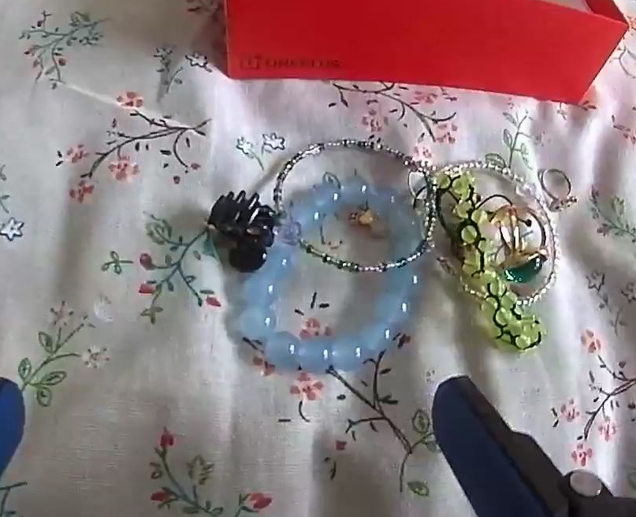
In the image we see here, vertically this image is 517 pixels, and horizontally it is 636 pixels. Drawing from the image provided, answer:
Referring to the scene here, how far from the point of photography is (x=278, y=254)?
0.168 metres

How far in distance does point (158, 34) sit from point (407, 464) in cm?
19.9

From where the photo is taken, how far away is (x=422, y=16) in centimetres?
16.9

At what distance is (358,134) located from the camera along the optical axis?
0.191 meters

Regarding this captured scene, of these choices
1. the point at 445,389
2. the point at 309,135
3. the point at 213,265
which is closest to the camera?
the point at 445,389

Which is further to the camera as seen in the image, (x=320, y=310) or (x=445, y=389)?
(x=320, y=310)

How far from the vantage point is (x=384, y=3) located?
0.162 m

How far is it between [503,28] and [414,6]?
41 mm

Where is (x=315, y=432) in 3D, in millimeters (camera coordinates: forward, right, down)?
(148, 1, 55)

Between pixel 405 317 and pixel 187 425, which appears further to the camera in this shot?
pixel 405 317

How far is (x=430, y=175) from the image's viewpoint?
0.617 feet

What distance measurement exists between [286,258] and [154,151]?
64 mm

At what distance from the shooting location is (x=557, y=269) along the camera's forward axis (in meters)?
0.184

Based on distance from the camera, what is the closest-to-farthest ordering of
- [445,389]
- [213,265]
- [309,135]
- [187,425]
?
[445,389] → [187,425] → [213,265] → [309,135]

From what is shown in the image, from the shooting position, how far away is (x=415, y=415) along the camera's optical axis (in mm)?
153

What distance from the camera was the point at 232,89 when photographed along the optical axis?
19.0 cm

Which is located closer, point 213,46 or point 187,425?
point 187,425

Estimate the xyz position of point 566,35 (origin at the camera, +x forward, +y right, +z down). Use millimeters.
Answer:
(176, 113, -93)

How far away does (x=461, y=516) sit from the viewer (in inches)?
5.45

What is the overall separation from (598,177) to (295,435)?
0.180 metres

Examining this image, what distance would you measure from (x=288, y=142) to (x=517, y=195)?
9.9cm

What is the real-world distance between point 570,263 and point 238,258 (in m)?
0.138

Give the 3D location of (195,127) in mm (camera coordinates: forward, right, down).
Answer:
(176, -46, -50)
